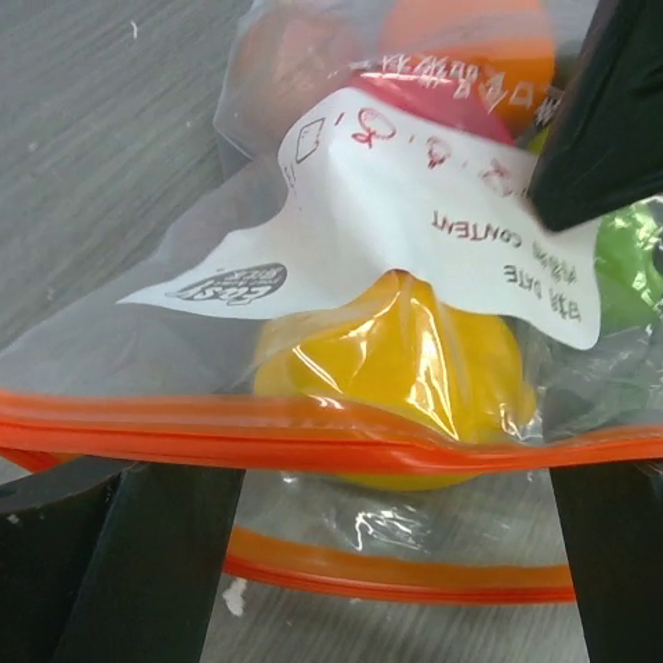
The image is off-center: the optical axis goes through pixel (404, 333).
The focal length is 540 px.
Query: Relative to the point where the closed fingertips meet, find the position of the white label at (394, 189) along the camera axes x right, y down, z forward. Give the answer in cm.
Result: (0.0, -4.8, -3.3)
